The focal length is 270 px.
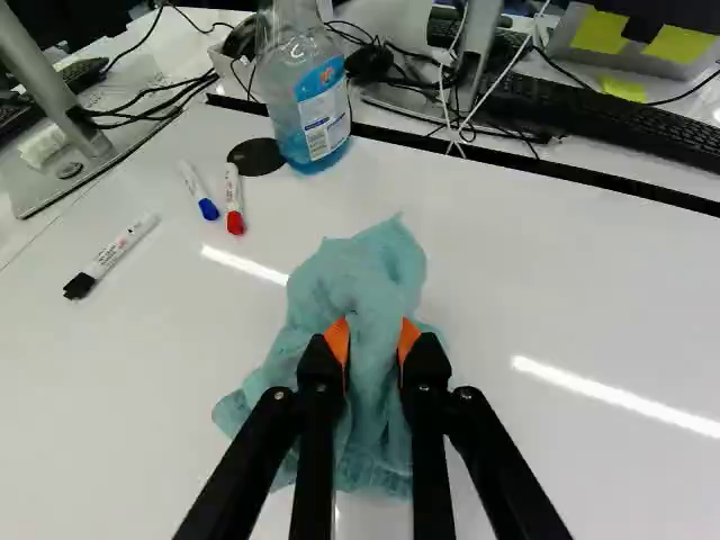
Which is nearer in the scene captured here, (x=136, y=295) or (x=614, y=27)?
(x=136, y=295)

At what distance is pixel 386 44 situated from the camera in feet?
1.67

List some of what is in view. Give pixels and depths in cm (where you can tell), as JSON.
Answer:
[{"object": "towel", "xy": [358, 268]}, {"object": "spray bottle", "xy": [315, 104], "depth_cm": 30.8}, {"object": "black disc", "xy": [258, 156], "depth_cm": 39.2}]

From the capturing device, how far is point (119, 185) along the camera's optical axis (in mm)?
368

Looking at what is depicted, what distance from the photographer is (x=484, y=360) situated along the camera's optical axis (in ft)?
0.80

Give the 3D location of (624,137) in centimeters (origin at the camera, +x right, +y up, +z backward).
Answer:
(37.7, 21.2, -38.9)

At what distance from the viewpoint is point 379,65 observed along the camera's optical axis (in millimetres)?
473

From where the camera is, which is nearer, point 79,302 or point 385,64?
point 79,302

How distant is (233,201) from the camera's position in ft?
1.09

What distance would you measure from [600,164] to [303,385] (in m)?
0.49

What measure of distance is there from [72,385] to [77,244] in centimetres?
18.2

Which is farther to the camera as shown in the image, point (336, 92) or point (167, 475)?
point (336, 92)

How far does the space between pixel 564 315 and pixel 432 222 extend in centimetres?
17.1

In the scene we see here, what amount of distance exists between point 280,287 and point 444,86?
37.9cm

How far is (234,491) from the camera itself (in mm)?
86

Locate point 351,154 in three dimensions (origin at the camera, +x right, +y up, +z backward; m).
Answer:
(-0.028, 0.187, -0.399)

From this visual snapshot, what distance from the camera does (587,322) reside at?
264 mm

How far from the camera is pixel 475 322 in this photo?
264 millimetres
